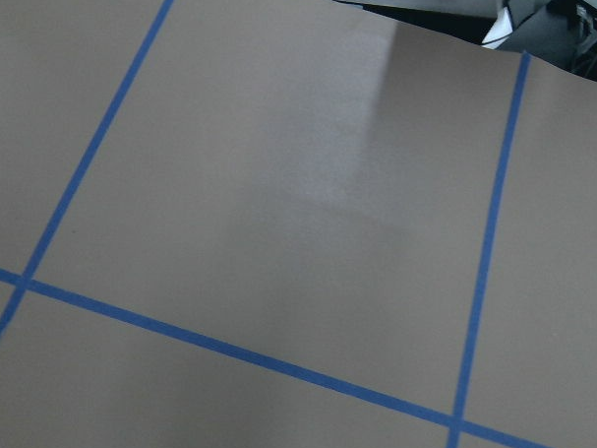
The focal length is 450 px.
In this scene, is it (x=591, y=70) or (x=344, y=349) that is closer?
(x=344, y=349)

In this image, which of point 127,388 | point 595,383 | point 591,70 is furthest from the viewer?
point 591,70

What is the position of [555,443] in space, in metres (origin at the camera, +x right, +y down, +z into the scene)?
(0.225, 0.192, 0.396)

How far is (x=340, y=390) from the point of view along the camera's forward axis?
1.301 feet

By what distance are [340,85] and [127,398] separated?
1.206 ft

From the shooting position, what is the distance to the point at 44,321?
397 mm

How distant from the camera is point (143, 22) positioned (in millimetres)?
497

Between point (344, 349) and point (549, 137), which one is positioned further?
point (549, 137)

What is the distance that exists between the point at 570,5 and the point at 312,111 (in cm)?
41.6

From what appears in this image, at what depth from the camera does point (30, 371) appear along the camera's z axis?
38.4cm

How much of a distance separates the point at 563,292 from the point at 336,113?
286 millimetres

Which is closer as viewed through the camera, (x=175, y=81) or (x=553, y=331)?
(x=553, y=331)

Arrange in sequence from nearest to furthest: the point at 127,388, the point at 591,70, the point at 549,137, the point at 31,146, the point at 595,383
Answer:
1. the point at 127,388
2. the point at 595,383
3. the point at 31,146
4. the point at 549,137
5. the point at 591,70

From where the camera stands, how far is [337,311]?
1.370 ft

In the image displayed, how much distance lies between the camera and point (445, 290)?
0.43m

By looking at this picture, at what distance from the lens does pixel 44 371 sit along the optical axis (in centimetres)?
38.5

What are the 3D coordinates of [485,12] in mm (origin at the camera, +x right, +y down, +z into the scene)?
(237, -269, 576)

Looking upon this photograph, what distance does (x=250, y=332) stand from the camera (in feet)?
1.33

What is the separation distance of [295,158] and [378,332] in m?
0.19

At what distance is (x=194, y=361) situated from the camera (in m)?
0.40

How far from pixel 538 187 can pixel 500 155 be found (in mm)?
51

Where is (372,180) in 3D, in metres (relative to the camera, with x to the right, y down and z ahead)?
(0.075, -0.044, 0.460)

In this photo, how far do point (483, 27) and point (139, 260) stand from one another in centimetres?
51.1
